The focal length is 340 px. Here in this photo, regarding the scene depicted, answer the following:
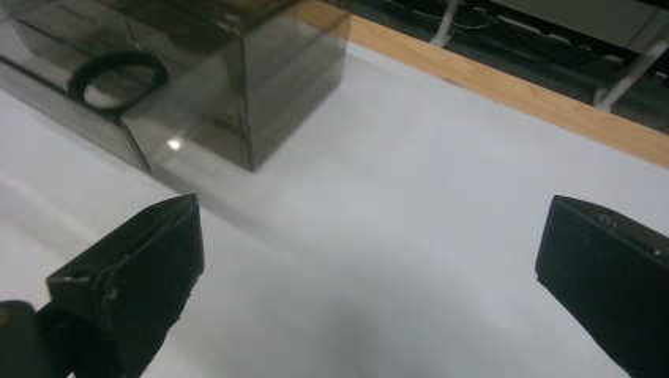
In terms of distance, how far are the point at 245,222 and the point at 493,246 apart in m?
0.168

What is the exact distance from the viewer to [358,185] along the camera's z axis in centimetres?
25.2

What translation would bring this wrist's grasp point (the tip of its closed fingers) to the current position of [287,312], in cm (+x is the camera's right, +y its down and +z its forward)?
(-3.4, 6.0, 7.9)

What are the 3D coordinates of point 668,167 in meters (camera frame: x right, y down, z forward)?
(0.325, -0.022, 0.330)

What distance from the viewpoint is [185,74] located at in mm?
150

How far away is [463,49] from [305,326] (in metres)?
1.765

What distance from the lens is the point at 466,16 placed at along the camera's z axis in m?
1.833

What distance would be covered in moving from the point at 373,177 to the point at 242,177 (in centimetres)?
9.6

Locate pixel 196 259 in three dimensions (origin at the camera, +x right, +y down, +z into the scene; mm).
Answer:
(-33, 17, 84)

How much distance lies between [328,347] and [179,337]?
78mm

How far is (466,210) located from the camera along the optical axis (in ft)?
0.820

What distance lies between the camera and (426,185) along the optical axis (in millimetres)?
260

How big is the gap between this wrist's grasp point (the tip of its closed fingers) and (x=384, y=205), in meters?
0.134

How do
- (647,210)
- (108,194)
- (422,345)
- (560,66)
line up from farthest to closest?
(560,66) > (647,210) > (108,194) > (422,345)

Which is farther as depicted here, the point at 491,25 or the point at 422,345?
the point at 491,25

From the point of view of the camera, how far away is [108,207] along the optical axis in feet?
0.708

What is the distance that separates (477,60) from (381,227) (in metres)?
1.648

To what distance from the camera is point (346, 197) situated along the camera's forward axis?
24.3 cm

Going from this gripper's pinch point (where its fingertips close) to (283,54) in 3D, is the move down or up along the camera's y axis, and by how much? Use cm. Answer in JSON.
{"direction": "up", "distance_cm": 9.0}

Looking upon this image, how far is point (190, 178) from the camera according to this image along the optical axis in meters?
0.236

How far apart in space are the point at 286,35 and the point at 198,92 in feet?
0.223

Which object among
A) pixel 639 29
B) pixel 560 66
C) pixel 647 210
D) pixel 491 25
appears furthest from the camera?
pixel 491 25

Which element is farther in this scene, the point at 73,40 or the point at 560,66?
the point at 560,66

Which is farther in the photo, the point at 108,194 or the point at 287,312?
the point at 108,194

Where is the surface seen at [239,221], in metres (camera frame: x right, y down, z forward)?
(-0.061, 0.020, 0.221)

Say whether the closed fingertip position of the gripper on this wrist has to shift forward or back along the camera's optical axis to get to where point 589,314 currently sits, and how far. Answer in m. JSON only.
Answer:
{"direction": "back", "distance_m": 0.038}

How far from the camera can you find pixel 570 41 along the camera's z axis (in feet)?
5.837
